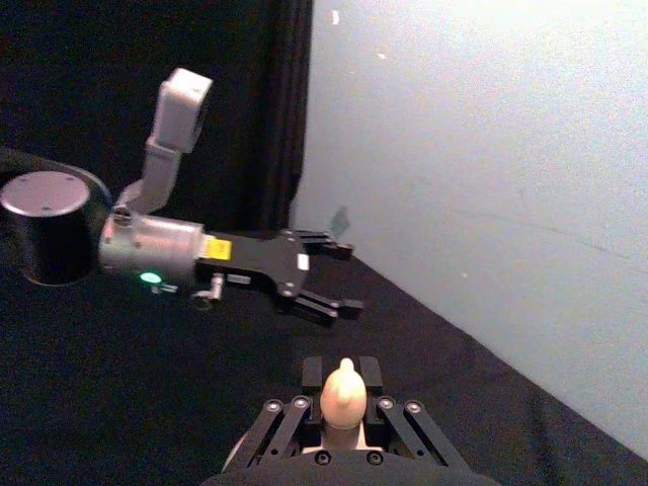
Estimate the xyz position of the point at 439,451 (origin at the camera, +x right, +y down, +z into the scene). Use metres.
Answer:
(0.034, 0.060, 0.113)

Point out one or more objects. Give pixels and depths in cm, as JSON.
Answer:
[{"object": "stirring spoon", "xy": [343, 396], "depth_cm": 12.9}]

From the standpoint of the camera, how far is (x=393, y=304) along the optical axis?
2.019ft

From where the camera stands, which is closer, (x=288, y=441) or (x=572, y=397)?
(x=288, y=441)

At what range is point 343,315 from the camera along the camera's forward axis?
1.139 ft

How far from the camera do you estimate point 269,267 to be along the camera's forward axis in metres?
0.35

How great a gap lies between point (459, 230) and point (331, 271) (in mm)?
236

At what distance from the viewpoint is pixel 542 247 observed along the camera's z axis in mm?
465

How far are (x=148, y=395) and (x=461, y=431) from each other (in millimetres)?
294

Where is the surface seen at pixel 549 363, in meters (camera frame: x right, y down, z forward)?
(0.266, 0.141, 0.461)

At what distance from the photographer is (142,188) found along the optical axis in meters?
0.29

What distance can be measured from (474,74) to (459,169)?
0.420 ft

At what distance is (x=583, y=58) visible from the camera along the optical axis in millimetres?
416

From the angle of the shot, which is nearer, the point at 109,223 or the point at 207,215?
the point at 109,223

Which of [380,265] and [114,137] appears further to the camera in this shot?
[114,137]

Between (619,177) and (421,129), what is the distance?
0.29m

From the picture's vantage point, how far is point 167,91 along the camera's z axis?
24.3 centimetres

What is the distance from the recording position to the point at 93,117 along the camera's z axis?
825 millimetres
